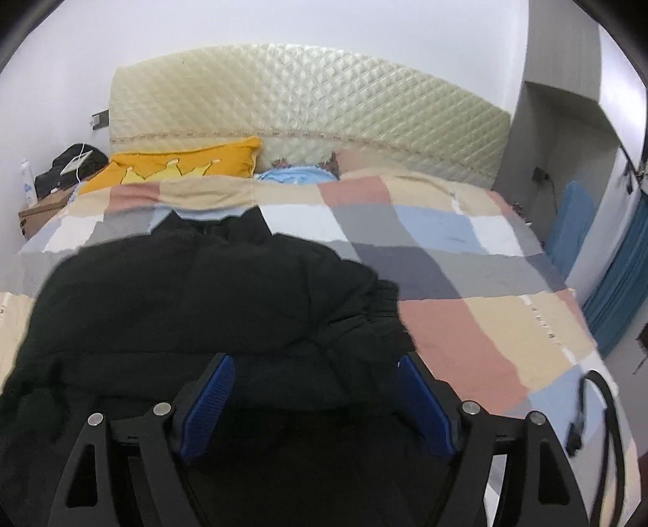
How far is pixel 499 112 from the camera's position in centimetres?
81.0

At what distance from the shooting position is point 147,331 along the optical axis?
14.9 cm

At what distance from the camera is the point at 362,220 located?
0.611 m

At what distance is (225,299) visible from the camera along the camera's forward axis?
183 millimetres

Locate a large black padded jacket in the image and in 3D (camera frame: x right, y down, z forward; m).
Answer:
[188,312], at (-0.099, 0.034, 0.167)

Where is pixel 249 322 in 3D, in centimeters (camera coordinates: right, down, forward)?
(-5.5, 4.3, 18.0)

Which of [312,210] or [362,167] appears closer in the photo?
[312,210]

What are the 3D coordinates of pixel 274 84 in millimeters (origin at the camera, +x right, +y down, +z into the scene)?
(-171, -646, 745)

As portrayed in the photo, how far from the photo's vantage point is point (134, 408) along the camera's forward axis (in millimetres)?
119

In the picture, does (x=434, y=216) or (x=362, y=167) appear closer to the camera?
(x=434, y=216)

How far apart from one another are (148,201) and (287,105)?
0.578 meters

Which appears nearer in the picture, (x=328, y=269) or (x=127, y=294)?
(x=127, y=294)

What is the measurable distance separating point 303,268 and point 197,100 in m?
0.904

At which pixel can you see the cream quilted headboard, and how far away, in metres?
(305, 99), 0.791 metres

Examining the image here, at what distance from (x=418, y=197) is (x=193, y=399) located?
0.741 m

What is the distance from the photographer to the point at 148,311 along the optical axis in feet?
0.515

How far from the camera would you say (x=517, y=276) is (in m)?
0.563

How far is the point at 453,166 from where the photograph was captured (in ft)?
3.114

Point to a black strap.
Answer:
[610, 411]

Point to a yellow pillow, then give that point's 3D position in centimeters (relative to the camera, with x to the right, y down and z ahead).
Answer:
(184,168), at (-40.3, -28.7, 63.5)

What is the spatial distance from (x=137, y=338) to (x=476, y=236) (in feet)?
2.633
